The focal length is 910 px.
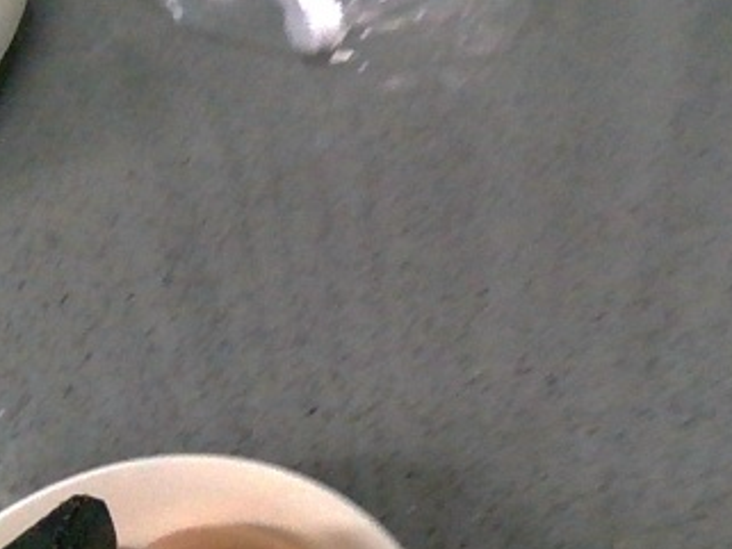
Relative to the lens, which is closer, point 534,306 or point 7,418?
point 7,418

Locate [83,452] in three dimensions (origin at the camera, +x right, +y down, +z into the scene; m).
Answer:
(-0.082, 0.052, 0.264)

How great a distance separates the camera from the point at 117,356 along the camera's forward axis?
0.291 m

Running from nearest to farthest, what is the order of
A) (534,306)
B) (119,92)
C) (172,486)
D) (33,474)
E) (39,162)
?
(172,486), (33,474), (534,306), (39,162), (119,92)

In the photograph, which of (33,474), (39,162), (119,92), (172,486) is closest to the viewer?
(172,486)

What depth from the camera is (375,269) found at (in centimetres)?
31.5

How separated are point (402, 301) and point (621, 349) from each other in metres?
0.073

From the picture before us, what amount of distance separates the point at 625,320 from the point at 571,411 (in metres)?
0.044

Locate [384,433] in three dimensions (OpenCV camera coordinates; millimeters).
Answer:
(5, 47, 262)

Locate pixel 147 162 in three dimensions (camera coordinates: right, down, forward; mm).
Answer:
(-88, -45, 371)

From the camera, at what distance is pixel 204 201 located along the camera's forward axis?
1.147 ft

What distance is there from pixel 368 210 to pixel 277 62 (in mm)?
119

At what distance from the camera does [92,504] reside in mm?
98

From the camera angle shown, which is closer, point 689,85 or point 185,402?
point 185,402

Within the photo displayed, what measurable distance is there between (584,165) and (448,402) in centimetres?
13.2

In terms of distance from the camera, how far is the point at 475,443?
0.258 m

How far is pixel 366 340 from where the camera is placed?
0.952ft

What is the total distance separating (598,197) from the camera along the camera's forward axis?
33.9cm

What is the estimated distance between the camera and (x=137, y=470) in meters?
0.199

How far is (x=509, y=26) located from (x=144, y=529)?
306mm

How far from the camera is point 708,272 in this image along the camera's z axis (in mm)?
305

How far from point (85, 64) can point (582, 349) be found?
10.88 inches

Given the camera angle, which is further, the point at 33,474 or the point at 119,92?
the point at 119,92
